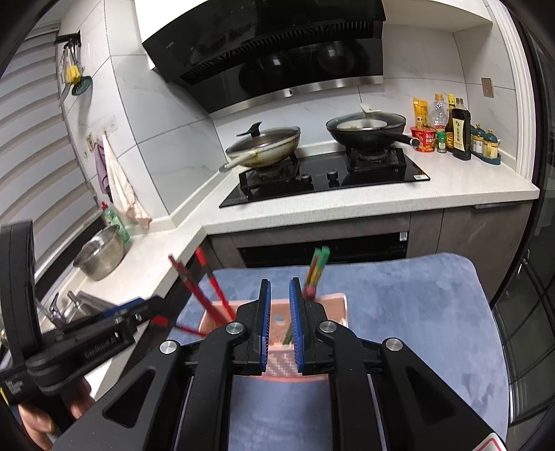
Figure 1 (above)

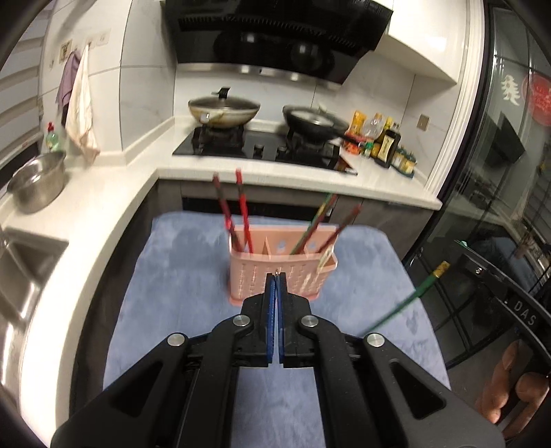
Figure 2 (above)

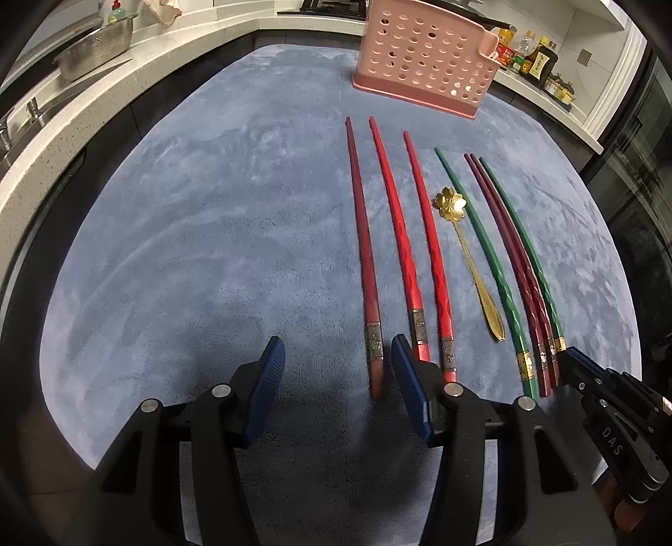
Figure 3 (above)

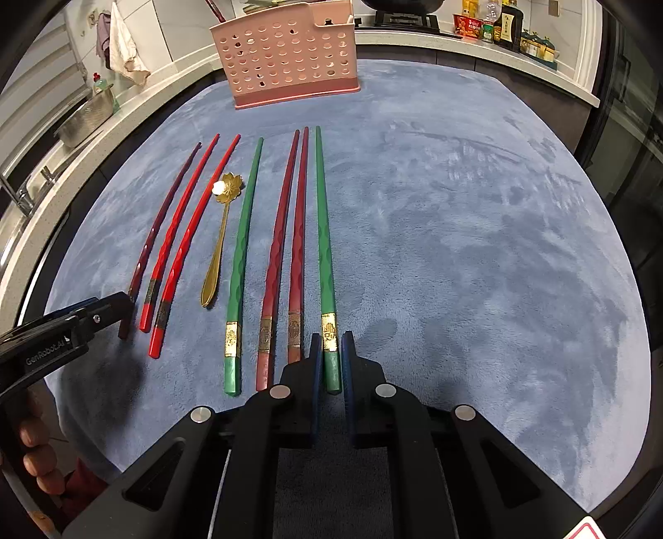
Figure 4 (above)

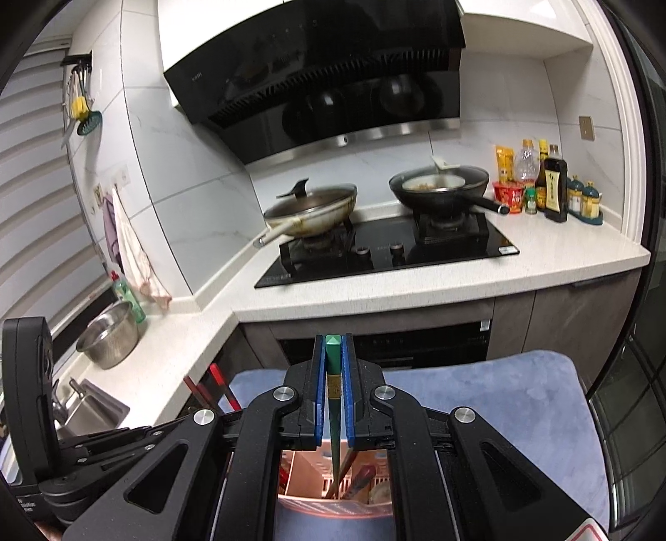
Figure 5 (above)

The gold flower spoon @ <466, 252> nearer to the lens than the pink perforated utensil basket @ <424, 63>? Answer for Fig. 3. Yes.
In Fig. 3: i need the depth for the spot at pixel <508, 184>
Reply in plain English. It's about 0.226 m away.
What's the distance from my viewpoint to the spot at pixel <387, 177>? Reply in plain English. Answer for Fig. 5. I'd say 0.982 m.
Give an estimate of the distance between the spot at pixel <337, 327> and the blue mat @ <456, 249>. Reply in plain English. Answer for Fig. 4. Best guess: 0.087 m.
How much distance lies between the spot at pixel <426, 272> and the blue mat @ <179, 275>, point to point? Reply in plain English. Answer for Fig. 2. Close to 1.322 m.
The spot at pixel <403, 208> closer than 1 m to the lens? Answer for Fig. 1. Yes.
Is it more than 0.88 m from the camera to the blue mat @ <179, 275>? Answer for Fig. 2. No.
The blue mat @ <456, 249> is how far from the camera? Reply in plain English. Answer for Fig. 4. Depth: 0.145 m.
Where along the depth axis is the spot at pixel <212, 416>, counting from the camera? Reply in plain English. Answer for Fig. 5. Its depth is about 0.063 m.
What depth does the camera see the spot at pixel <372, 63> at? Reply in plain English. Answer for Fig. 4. About 0.371 m from the camera.
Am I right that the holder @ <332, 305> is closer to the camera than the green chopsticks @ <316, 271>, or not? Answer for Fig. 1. No.
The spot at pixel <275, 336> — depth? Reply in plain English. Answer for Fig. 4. Approximately 0.132 m.
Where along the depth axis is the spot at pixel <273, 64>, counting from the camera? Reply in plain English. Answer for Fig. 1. Around 0.712 m.
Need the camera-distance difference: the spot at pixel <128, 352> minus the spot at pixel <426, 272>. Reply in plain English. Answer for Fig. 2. Estimated -0.803 m.
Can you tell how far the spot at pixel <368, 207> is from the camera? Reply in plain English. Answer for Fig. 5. The camera is 1.050 m from the spot at pixel <368, 207>.
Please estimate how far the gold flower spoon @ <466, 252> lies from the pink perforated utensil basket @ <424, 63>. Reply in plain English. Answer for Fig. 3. The distance is about 0.252 m.
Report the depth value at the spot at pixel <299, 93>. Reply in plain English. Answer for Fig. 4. Approximately 0.286 m.
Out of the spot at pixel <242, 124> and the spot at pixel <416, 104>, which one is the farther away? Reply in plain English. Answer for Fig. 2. It's the spot at pixel <416, 104>.
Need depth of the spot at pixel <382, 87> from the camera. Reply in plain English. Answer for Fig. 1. 0.784 m, roughly.
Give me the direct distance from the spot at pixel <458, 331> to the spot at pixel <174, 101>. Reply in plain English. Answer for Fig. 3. Somewhere around 0.501 m.
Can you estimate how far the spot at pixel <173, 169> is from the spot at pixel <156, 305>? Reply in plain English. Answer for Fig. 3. approx 0.122 m
